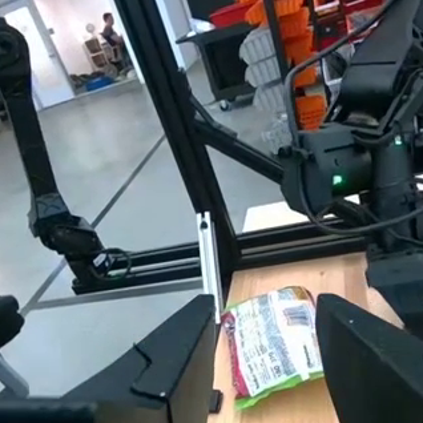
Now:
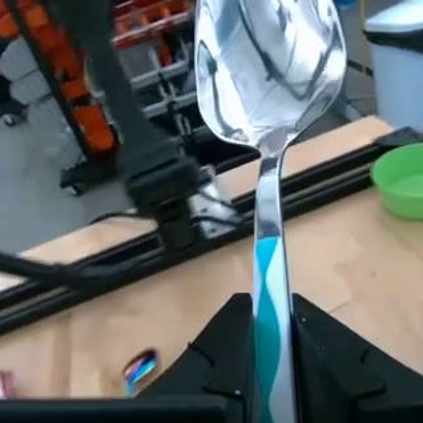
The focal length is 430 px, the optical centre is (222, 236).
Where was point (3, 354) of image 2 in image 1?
[290, 279]
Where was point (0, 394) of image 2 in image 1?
[309, 305]
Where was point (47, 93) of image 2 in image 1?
[276, 79]
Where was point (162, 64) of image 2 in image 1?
hidden
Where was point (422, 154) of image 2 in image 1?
out of view
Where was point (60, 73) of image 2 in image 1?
[289, 63]
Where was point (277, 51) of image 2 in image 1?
out of view
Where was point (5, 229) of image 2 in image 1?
hidden
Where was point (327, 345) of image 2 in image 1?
on the gripper
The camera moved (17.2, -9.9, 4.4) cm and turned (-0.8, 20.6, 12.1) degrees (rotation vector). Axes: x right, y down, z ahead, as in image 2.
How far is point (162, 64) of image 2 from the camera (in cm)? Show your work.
In image 1: hidden, so can't triangulate
Depth ≈ 197.4 cm
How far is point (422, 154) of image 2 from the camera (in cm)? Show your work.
In image 1: out of view, so can't triangulate
Depth ≈ 56.4 cm
